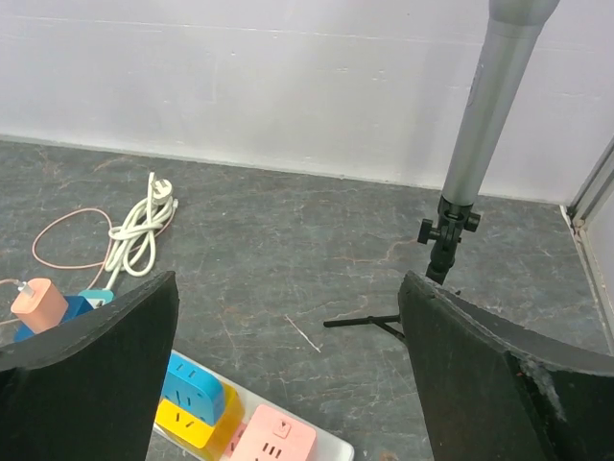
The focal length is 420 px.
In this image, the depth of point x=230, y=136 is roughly 75 cm.
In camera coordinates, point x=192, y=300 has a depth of 56 cm.
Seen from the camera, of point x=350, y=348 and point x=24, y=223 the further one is point x=24, y=223.
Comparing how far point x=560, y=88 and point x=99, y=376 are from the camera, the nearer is point x=99, y=376.
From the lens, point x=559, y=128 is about 62 cm away.
